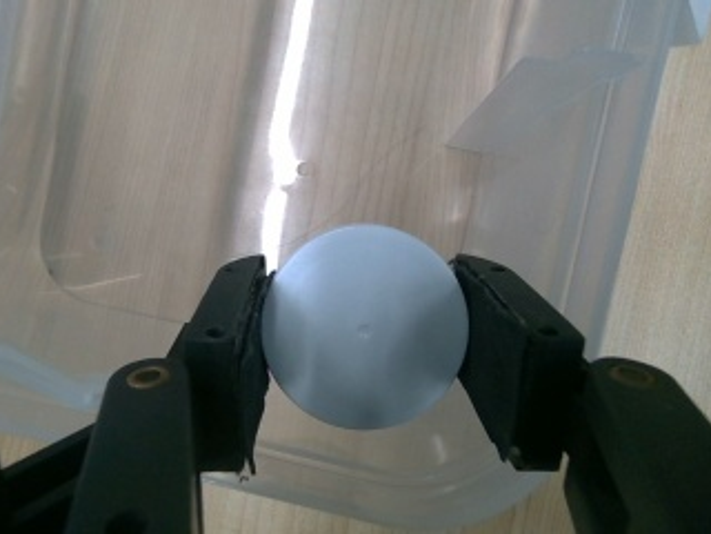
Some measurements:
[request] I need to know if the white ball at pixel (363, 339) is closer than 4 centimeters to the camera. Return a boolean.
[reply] false
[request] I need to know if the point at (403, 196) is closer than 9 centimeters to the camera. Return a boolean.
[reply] false
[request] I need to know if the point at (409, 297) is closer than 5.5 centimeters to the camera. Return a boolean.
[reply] false
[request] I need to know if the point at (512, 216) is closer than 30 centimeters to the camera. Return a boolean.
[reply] true
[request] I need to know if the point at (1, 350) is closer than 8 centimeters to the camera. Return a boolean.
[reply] false
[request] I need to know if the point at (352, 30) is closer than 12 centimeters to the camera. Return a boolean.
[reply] false
